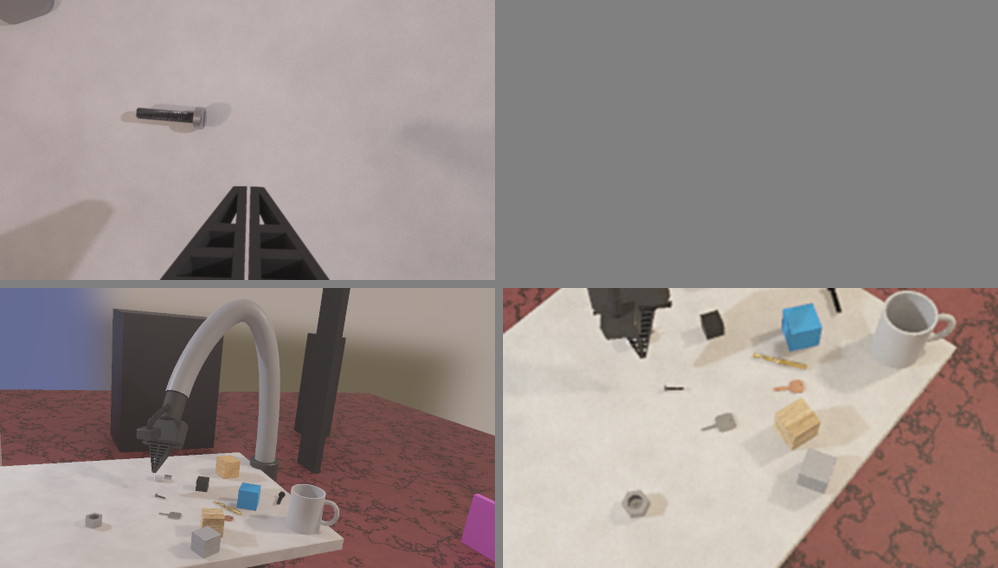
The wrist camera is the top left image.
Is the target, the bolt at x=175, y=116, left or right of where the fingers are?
left
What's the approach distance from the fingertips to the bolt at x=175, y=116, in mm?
52 millimeters
